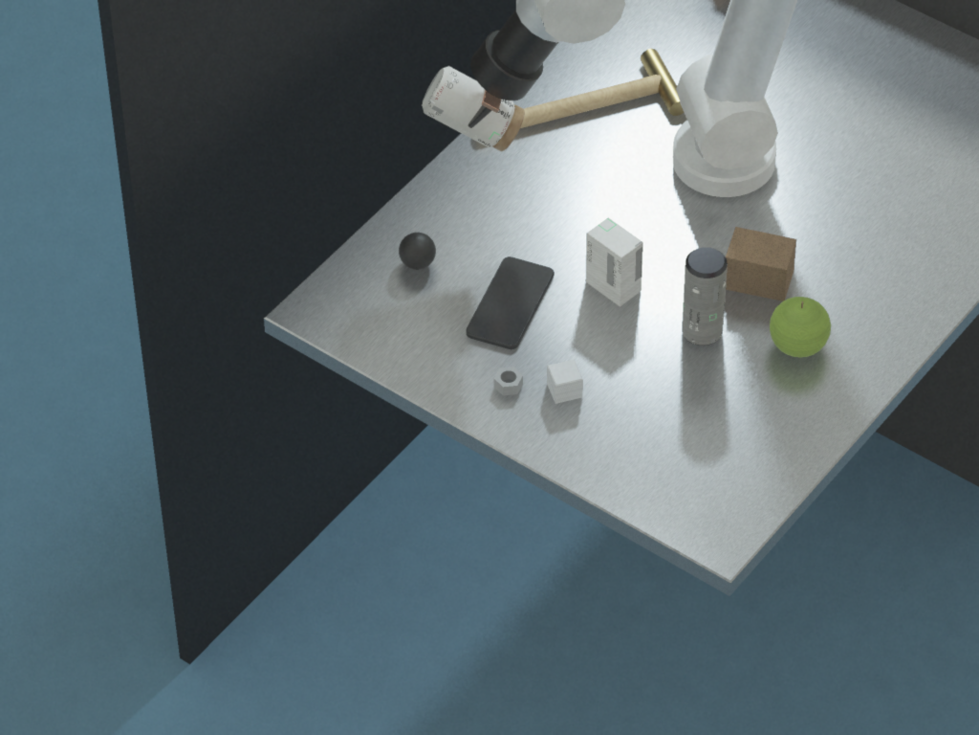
The camera is separated from the box near (614, 261) by 4.4 metres.
The estimated depth of the spot at pixel (40, 658) from the camera is 5.2 metres.
The depth at the ball near (417, 251) is 4.4 metres.
A straight line from the ball near (417, 251) to the block near (564, 381) would be 0.3 metres long.
The block near (564, 381) appears at a camera distance of 4.3 metres.
The depth of the jar near (462, 105) is 4.4 metres.
The spot at pixel (40, 658) and the jar near (462, 105) sit about 1.3 metres from each other.
